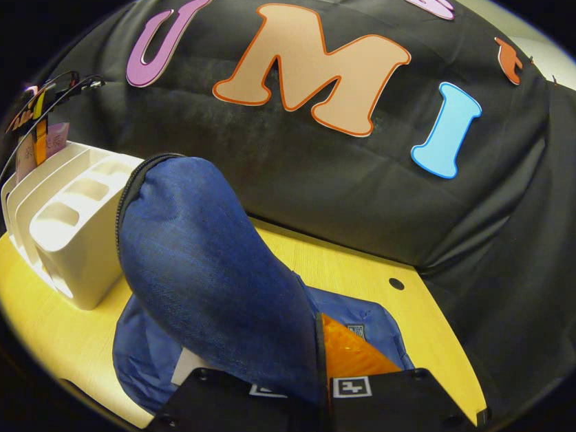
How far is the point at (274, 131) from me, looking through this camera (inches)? 16.2 in
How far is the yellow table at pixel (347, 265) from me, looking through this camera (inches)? 20.5 in
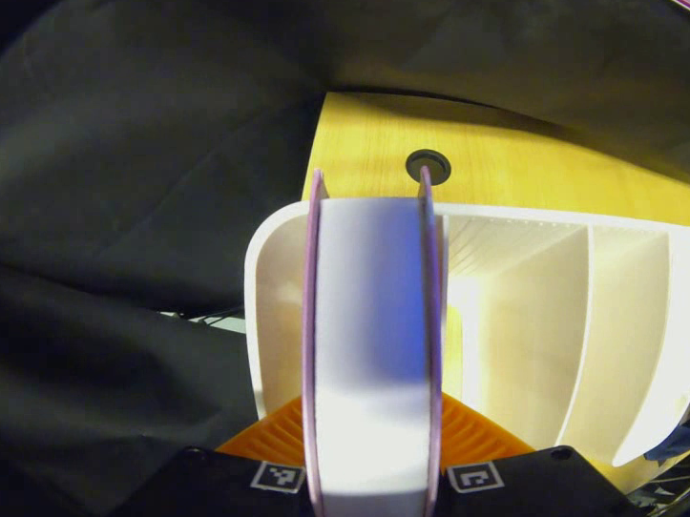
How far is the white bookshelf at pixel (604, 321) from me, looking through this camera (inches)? 7.1 in
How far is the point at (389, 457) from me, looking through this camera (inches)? 2.9 in
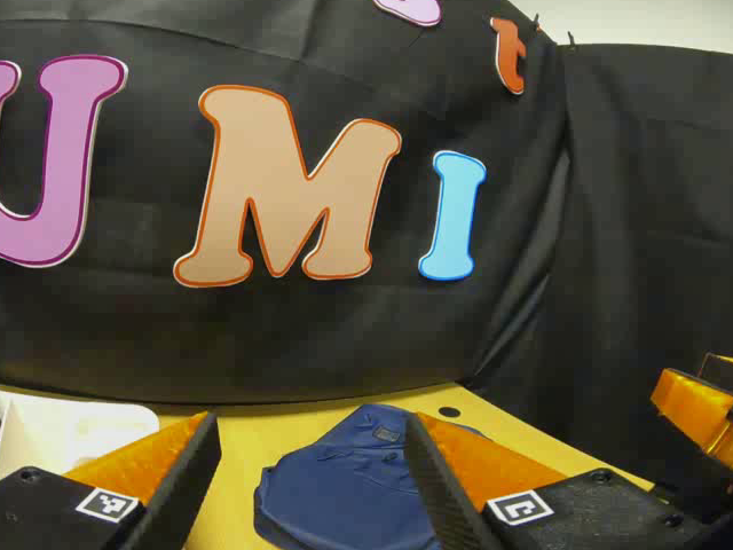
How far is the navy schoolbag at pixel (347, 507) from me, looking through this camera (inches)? 17.6 in
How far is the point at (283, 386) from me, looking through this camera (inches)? 25.4 in
